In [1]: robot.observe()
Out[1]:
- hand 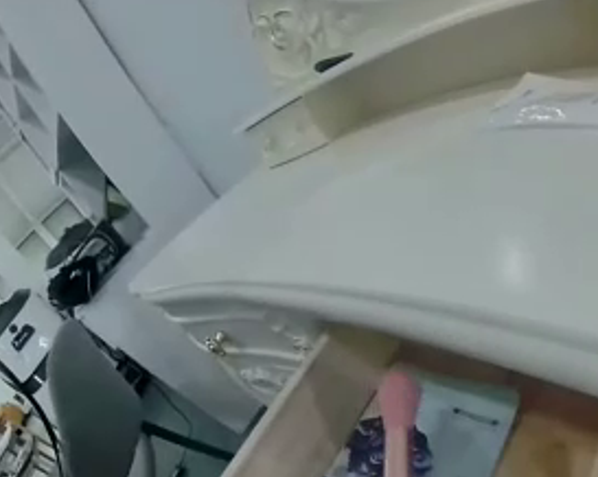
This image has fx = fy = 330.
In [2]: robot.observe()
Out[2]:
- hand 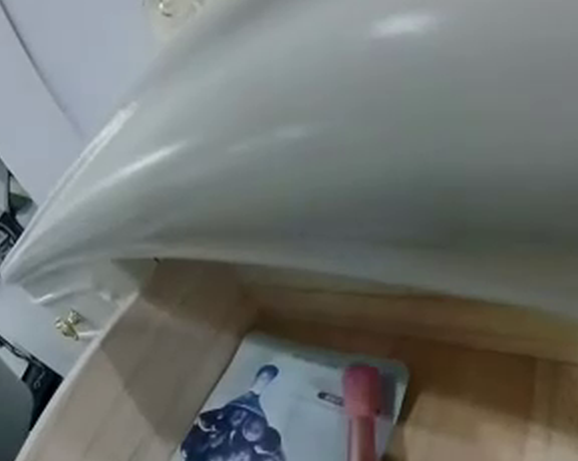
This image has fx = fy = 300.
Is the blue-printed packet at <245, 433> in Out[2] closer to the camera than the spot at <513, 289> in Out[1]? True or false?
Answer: False
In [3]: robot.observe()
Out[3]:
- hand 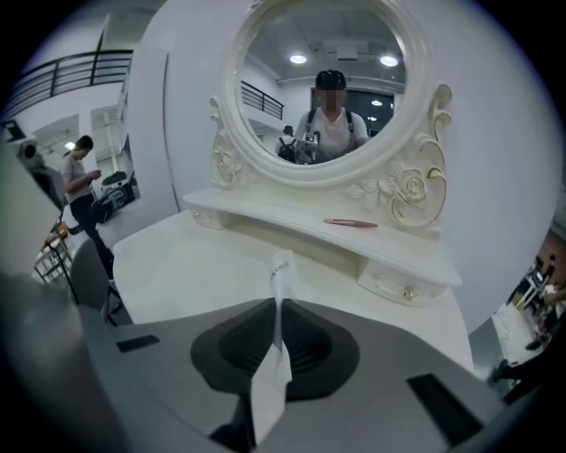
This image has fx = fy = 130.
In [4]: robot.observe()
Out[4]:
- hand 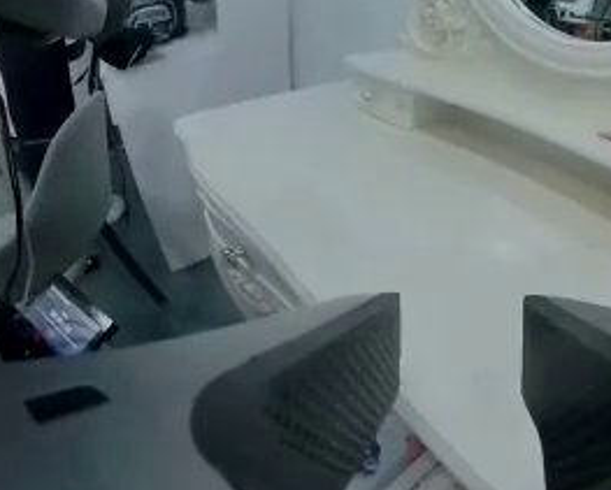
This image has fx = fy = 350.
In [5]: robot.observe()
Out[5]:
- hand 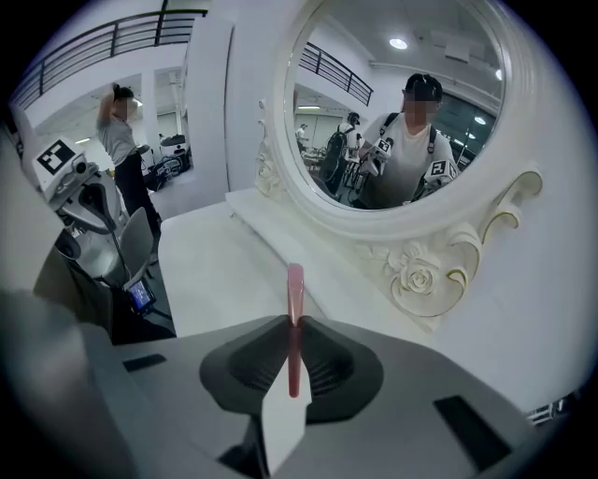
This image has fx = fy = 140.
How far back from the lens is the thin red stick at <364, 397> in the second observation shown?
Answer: 10.4 cm
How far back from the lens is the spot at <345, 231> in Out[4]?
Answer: 38.0 cm
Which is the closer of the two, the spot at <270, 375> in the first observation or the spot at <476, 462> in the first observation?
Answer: The spot at <476, 462> in the first observation
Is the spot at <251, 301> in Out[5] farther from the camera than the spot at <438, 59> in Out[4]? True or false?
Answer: False
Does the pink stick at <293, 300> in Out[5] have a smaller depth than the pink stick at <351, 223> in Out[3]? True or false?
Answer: True
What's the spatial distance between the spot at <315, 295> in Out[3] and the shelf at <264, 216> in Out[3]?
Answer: 17.9 cm
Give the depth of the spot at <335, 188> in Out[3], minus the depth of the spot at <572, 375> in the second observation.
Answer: 19.6 cm
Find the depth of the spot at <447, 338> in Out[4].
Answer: 26.9 cm
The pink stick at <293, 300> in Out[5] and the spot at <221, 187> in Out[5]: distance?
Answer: 119.8 cm
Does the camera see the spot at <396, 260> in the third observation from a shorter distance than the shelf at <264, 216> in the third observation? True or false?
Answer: True
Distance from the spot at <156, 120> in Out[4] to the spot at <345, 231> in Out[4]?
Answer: 94.9 cm
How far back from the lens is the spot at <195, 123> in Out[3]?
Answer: 46.3 cm
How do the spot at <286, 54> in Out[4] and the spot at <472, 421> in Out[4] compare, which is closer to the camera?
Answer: The spot at <472, 421> in Out[4]
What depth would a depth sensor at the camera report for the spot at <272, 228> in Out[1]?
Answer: 29.9 cm
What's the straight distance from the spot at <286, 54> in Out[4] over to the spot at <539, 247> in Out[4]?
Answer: 111.6 cm
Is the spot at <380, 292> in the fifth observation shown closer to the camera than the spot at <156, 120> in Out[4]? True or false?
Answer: True
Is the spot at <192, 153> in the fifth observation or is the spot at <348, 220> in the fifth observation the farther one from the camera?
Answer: The spot at <192, 153> in the fifth observation
